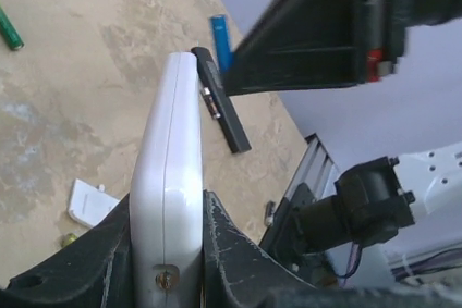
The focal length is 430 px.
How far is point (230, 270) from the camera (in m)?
0.080
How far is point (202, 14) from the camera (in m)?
0.667
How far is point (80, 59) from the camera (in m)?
0.389
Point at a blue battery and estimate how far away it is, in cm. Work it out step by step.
Pixel: (218, 22)
Edges: (217, 15), (227, 70)
Apparent span = √((227 - 217)² + (70 - 15)²) = 56 px
Physical span ≈ 3.3 cm
Distance = focal length · physical span / apparent span = 430 · 3.3 / 56 = 25.3 cm
